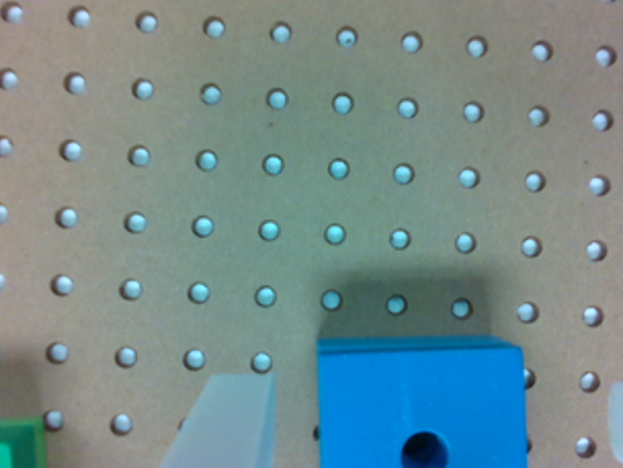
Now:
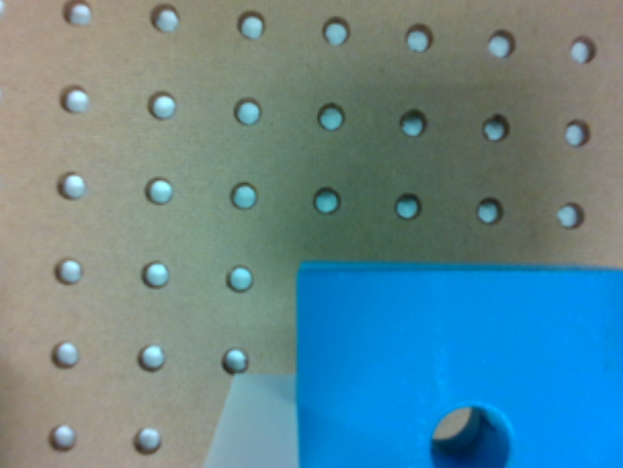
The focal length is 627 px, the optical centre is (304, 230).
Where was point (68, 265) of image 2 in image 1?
[125, 353]
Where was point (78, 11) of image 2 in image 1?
[139, 153]
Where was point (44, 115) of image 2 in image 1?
[110, 234]
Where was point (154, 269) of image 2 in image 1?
[193, 356]
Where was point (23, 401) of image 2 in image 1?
[87, 462]
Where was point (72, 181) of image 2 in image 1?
[130, 286]
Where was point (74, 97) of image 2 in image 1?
[134, 219]
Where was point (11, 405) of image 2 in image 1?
[77, 465]
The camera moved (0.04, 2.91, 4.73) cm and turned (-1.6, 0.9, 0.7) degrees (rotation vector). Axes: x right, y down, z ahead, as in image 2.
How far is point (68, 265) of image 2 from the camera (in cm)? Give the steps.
Same point in image 1: (125, 353)
Lens distortion: small
With the camera's turn undone = (125, 353) rotated by (1.6, -0.9, -0.7) degrees = (117, 338)
Disparity in y = 338 - 265 = 73 px
Pixels from centre = 338 - 230 = 108 px
Depth = (focal length * move down - pixels from centre * move ahead) / disparity = (627 * 2.91 - 108 * 4.73) / 73 = (1824.57 - 510.84) / 73 = 1313.73 / 73 = 18.0 cm
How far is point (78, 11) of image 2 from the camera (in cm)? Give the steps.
Same point in image 1: (139, 153)
Lens distortion: small
With the camera's turn undone = (139, 153) rotated by (1.6, -0.9, -0.7) degrees = (127, 137)
Disparity in y = 137 - 11 = 126 px
Pixels from centre = 137 - 230 = -93 px
Depth = (focal length * move down - pixels from centre * move ahead) / disparity = (627 * 2.91 - (-93) * 4.73) / 126 = (1824.57 - (-439.89)) / 126 = 2264.46 / 126 = 18.0 cm
